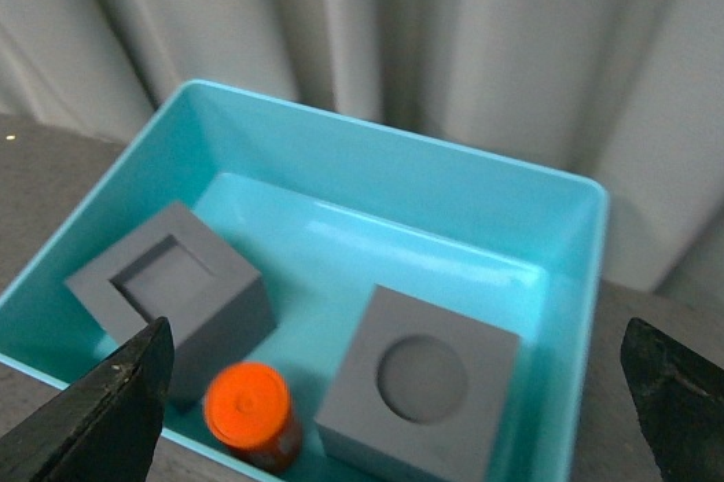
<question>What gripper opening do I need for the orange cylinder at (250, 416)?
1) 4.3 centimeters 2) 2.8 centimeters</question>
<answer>1</answer>
